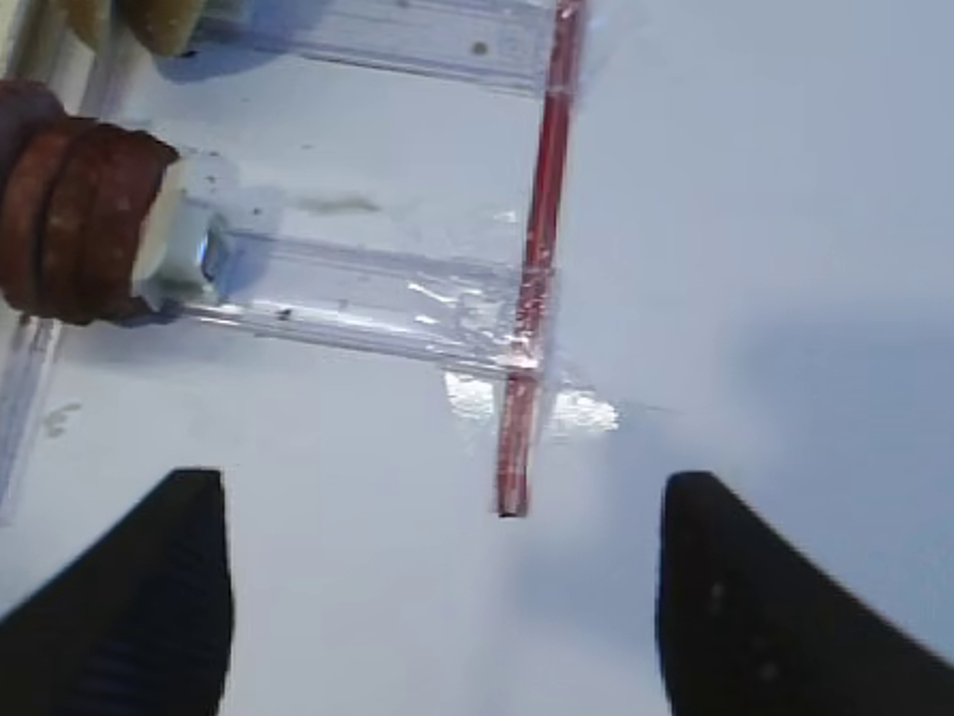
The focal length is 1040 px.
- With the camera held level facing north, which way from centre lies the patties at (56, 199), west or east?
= west
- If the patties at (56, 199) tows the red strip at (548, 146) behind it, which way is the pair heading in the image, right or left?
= left
